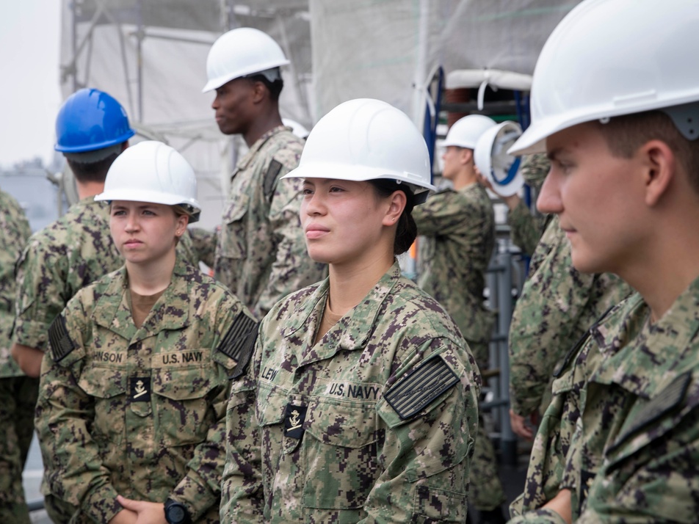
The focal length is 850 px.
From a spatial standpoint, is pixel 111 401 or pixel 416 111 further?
pixel 416 111

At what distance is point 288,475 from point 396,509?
324 mm

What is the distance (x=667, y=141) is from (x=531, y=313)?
2291 mm

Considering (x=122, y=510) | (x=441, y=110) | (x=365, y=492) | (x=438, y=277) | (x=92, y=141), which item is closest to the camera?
(x=365, y=492)

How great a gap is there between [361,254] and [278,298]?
1.48 meters

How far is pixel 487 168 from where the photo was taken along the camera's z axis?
5.09 metres

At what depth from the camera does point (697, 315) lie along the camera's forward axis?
4.42ft

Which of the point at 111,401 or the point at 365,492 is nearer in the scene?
the point at 365,492

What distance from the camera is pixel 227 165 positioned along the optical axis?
11633mm

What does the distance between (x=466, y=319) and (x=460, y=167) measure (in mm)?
1056

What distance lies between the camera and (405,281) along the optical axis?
2.34m

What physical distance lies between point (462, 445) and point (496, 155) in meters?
3.39

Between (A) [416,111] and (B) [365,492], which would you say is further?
(A) [416,111]

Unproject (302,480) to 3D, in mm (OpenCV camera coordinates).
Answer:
(-117, 547, 2119)

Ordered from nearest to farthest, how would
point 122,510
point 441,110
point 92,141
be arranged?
point 122,510 → point 92,141 → point 441,110

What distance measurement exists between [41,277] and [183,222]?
733mm

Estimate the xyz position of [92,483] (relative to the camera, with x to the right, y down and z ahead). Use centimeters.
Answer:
(-89, 76, 292)

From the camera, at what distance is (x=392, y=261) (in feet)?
7.89

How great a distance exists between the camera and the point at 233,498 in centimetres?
234

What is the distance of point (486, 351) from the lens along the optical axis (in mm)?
5516

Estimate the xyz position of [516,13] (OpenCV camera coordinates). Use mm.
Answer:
(1067, -1588, 5406)

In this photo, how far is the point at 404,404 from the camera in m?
2.00

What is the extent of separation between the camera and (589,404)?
59.2 inches
